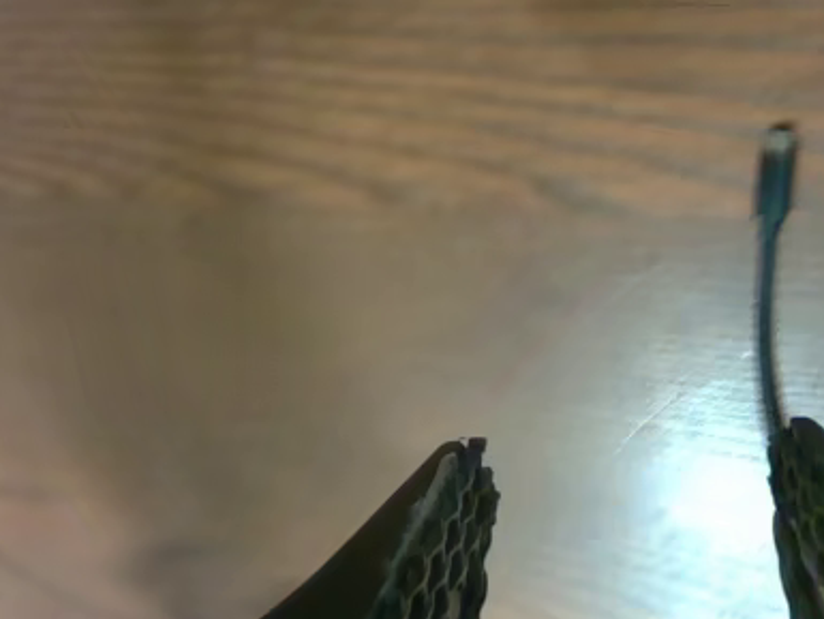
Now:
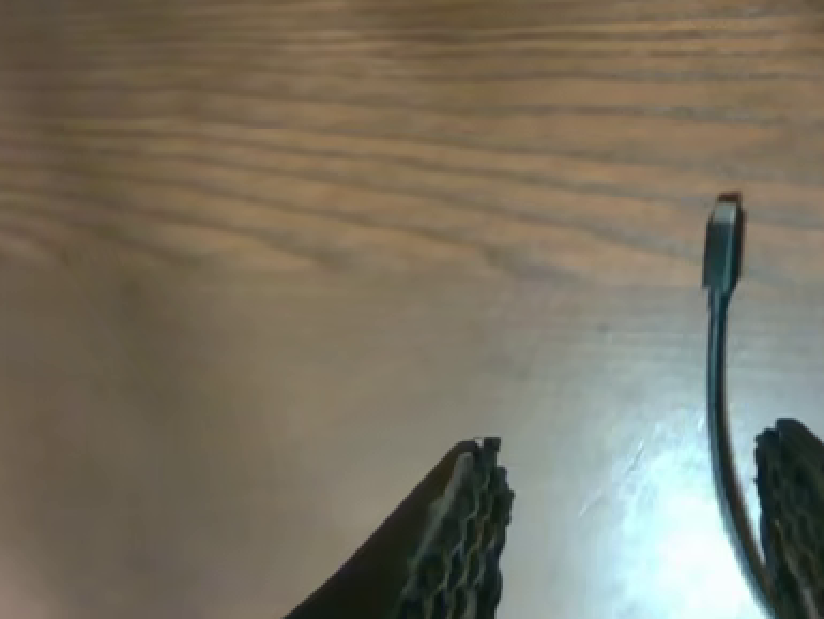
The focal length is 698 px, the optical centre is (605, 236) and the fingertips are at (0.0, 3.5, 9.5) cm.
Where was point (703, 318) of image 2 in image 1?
[752, 249]
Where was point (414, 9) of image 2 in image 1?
out of view
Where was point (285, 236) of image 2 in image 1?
[338, 170]
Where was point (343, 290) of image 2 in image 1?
[400, 225]
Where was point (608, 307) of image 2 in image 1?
[658, 238]
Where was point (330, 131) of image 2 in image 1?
[387, 65]
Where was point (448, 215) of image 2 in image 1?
[498, 148]
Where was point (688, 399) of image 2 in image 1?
[734, 330]
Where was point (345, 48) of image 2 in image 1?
out of view
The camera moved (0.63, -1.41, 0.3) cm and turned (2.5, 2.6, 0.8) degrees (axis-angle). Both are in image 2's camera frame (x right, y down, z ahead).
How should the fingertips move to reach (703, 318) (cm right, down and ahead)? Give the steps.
Match in image 1: (752, 249)
Lens distortion: small
Without the rotation = (752, 249) rotated by (-2.5, -2.6, -0.8) degrees = (720, 277)
Disparity in y = 277 - 318 = -41 px
Pixels from centre = 277 - 236 = 41 px
Depth = (focal length * move down - pixels from centre * move ahead) / disparity = (698 * (-1.41) - 41 * 0.3) / (-41) = (-984.18 - 12.3) / (-41) = -996.48 / (-41) = 24.3 cm
Right of the camera = (x - centre x) * depth / focal length = (703 - 605) * 24.3 / 698 = 3.4 cm
Down from the camera = (y - centre y) * depth / focal length = (318 - 236) * 24.3 / 698 = 2.9 cm
From the fingertips = (right, down, depth) - fingertips = (3.4, 2.9, 24.3) - (0.0, 3.5, 9.5) = (3.4, -0.6, 14.8) cm
If I closed now, would that point be between the fingertips? no
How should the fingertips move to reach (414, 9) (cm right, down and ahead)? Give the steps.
Match in image 1: out of view, so can't triangulate
Estimated depth ≈ 26.8 cm
Right of the camera = (x - centre x) * depth / focal length = (414 - 605) * 26.8 / 698 = -7.3 cm
Down from the camera = (y - centre y) * depth / focal length = (9 - 236) * 26.8 / 698 = -8.7 cm
From the fingertips = (right, down, depth) - fingertips = (-7.3, -8.7, 26.8) - (0.0, 3.5, 9.5) = (-7.3, -12.2, 17.3) cm
If I closed now, would that point be between the fingertips? no
